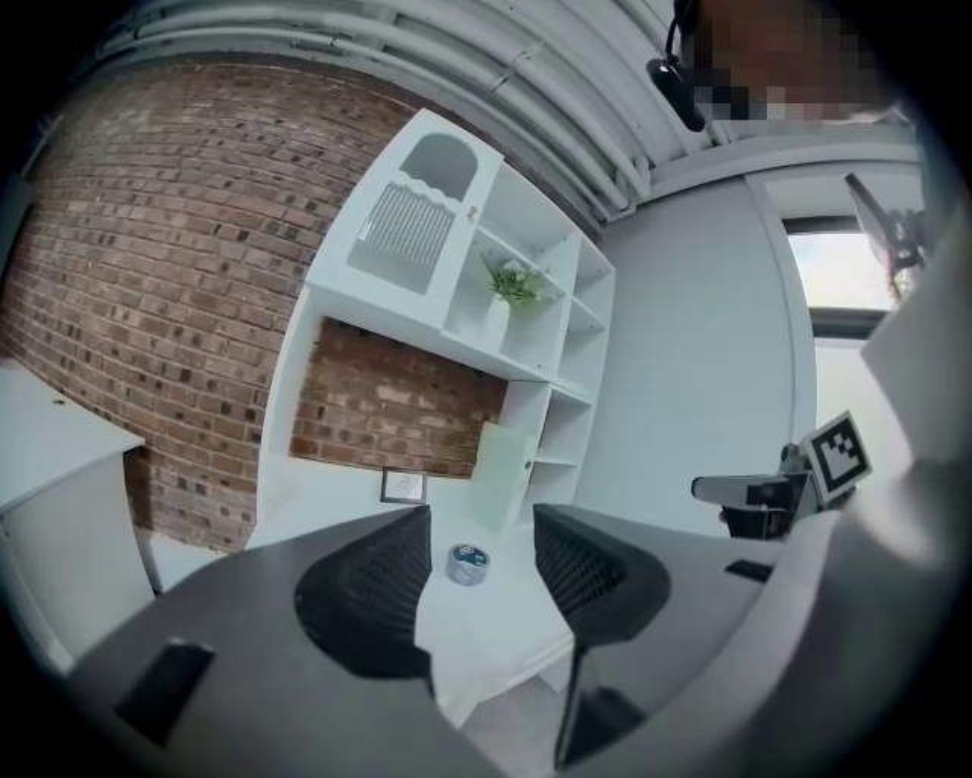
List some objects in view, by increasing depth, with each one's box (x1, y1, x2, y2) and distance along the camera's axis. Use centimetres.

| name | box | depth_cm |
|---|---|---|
| blue tape roll | [447, 544, 491, 587] | 40.0 |
| white shelf cabinet | [258, 111, 614, 521] | 45.9 |
| green plant | [486, 260, 547, 307] | 64.6 |
| white vase | [481, 296, 510, 353] | 67.4 |
| picture frame | [380, 468, 427, 504] | 69.4 |

